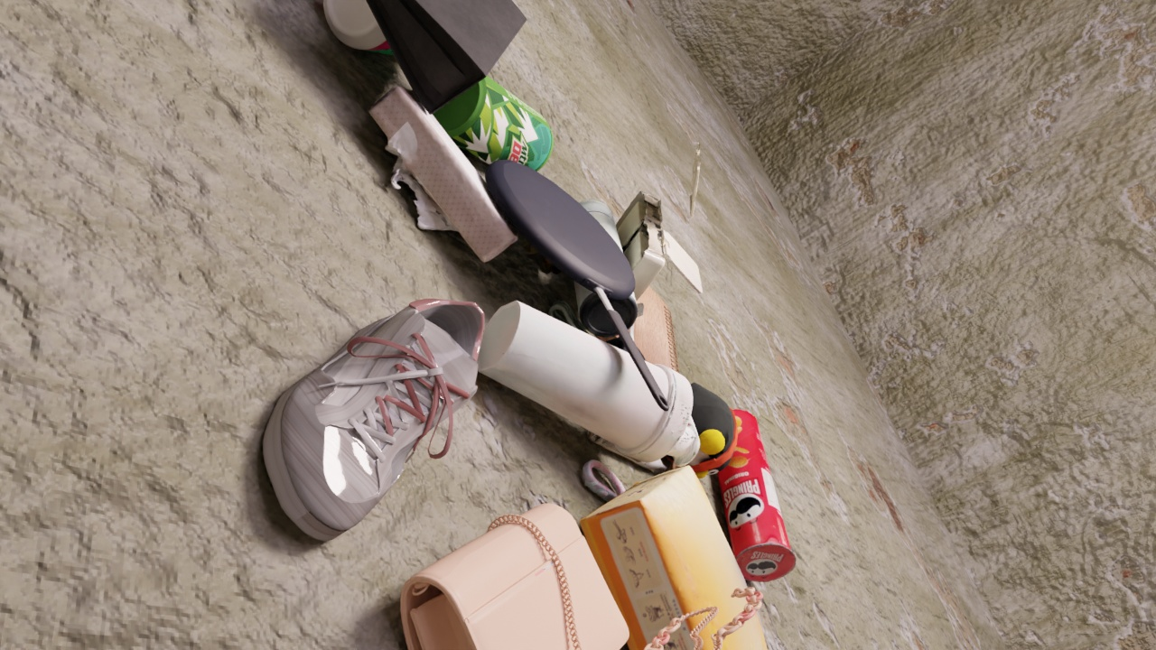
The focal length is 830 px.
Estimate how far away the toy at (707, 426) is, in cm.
98.3
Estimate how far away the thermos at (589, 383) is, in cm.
77.3
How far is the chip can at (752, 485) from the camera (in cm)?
105.7
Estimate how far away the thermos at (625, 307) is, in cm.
100.1
